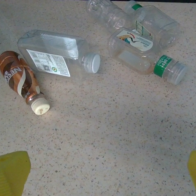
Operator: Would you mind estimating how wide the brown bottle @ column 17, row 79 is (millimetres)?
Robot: 51 millimetres
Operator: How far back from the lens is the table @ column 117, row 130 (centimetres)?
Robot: 28.3 centimetres
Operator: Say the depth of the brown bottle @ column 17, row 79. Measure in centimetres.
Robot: 31.3 centimetres
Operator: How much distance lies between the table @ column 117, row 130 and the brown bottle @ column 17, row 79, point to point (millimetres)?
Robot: 219 millimetres
